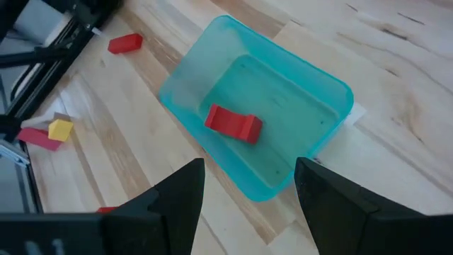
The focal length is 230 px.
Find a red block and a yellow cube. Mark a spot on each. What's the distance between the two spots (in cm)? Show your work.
Red block: at (241, 131), depth ≈ 28.0 cm
Yellow cube: at (60, 127), depth ≈ 44.6 cm
Offset in the image plane ≈ 35.0 cm
Depth offset = 44.6 − 28.0 = 16.6 cm
Straight-line distance = √(offset in the image plane² + depth offset²) = √(35.0² + 16.6²) = 38.7 cm
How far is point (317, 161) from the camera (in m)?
0.244
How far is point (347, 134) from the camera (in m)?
0.237
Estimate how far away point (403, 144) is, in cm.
21.4
